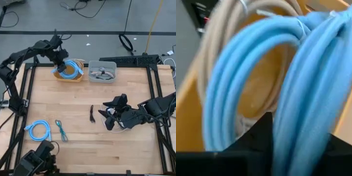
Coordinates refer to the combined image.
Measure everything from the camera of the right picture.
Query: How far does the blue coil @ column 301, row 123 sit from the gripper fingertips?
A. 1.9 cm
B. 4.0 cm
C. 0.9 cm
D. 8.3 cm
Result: B
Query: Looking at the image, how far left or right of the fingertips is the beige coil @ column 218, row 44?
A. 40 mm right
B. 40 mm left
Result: B
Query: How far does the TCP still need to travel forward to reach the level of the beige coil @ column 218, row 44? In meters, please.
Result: 0.008 m
